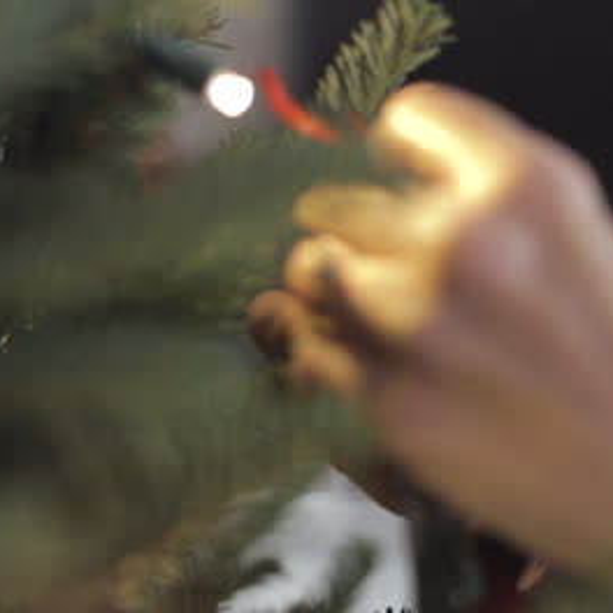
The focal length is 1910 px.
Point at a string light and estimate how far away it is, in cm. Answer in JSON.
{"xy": [200, 75], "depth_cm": 51.7}
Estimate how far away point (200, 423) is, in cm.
39.9
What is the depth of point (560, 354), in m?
0.47
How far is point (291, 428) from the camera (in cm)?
39.0
